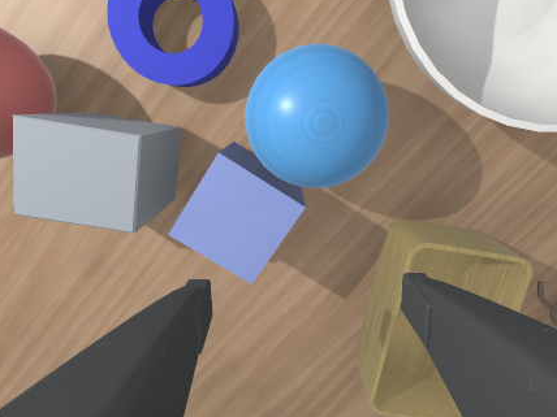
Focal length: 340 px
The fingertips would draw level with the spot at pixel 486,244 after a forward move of 6.4 centimetres.
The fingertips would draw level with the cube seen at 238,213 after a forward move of 4.7 centimetres.
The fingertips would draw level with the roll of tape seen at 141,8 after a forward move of 7.7 centimetres.
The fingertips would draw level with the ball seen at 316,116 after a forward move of 2.5 centimetres.
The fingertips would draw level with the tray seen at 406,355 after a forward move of 9.0 centimetres.
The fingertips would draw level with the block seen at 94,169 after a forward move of 3.7 centimetres.
